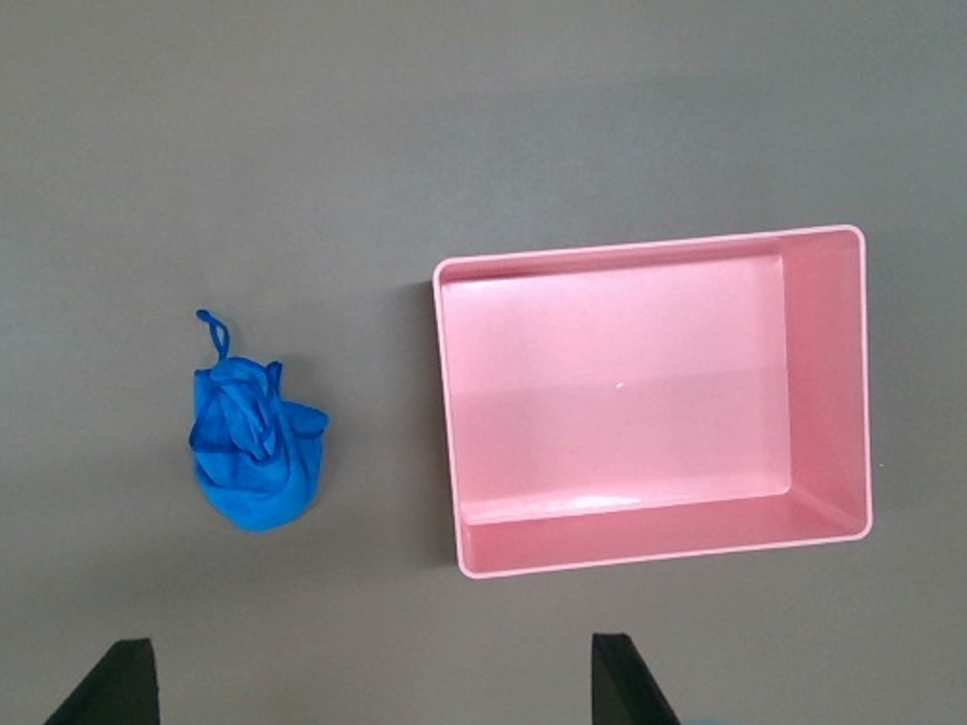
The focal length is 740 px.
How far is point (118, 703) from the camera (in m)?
0.132
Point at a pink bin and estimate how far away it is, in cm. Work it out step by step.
Position in the image: (657, 398)
Edge pixels: (448, 419), (867, 383)
Apparent size = sqrt((867 - 448)**2 + (419 - 383)**2) = 421 px
Real size ~ 32.9 cm
Distance = focal length * real size / apparent size = 740 * 32.9 / 421 = 57.8 cm
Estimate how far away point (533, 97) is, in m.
0.608
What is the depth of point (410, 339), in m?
0.629
